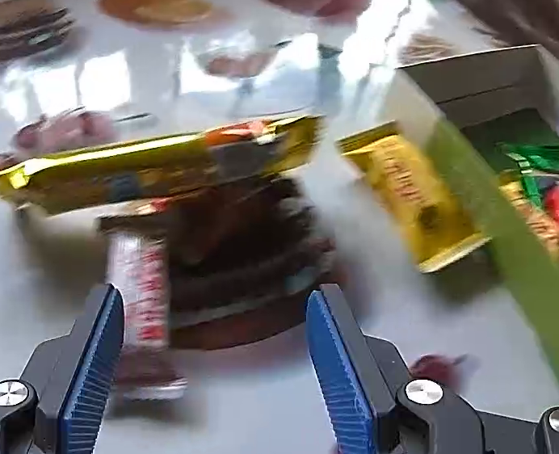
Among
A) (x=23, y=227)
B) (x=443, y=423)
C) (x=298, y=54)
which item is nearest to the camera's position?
(x=443, y=423)

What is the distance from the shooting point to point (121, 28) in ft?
0.933

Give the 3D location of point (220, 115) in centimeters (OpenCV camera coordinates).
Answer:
(-3.0, -5.7, 25.1)

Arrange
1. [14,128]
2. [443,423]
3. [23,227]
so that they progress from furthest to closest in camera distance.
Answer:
[14,128], [23,227], [443,423]

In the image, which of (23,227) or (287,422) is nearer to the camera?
(287,422)

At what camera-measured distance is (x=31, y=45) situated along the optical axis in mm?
261

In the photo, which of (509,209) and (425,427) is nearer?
(425,427)

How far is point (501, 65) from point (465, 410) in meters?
0.275

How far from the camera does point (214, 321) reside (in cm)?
18.2

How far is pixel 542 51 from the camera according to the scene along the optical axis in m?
0.296

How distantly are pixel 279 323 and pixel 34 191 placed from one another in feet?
0.346

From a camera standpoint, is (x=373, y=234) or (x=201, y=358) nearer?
(x=201, y=358)

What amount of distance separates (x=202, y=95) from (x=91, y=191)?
10.3 cm

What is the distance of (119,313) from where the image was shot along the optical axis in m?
0.113

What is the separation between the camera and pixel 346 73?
29.5cm

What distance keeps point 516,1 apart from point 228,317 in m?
0.611

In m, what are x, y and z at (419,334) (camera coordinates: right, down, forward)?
(0.058, 0.044, 0.195)

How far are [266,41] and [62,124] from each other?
142mm

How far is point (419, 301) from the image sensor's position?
0.205 metres

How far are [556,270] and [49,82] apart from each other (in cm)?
26.7

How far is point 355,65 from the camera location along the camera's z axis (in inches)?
11.89

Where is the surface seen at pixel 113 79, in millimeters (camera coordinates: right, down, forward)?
(-91, -81, 254)

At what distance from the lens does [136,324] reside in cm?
15.7
